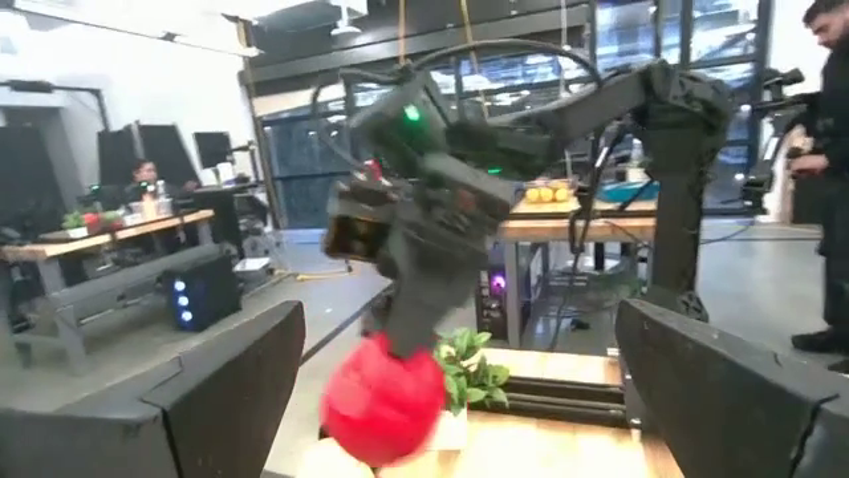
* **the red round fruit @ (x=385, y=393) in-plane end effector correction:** left: 30 millimeters; down: 78 millimeters
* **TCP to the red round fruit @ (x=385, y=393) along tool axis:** 67 millimeters
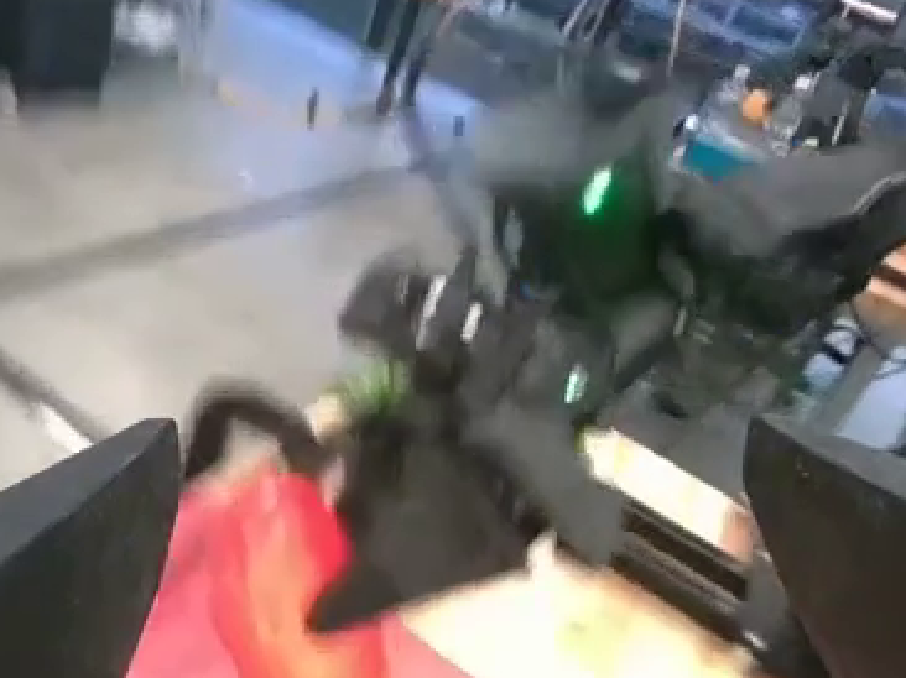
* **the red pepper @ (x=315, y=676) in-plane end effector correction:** left: 42 millimeters; down: 171 millimeters
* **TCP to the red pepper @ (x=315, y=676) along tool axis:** 134 millimeters
